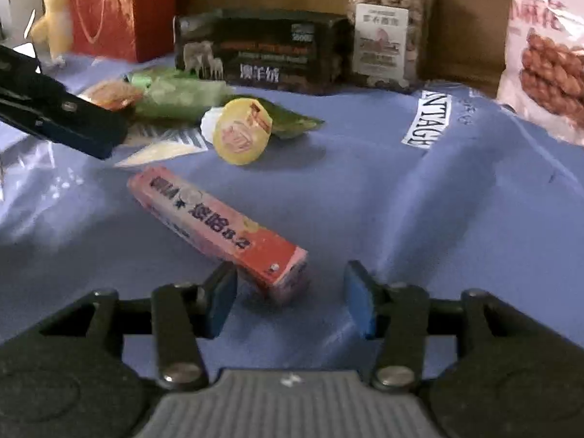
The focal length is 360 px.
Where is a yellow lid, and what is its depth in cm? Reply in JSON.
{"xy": [242, 132], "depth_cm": 24.4}
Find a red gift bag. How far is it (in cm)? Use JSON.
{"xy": [124, 8], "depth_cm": 48.5}
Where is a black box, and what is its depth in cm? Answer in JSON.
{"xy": [260, 50], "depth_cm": 37.7}
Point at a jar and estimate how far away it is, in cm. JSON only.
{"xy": [388, 28], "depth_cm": 37.3}
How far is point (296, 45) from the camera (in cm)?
36.1
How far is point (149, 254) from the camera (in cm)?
18.3
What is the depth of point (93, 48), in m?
0.552
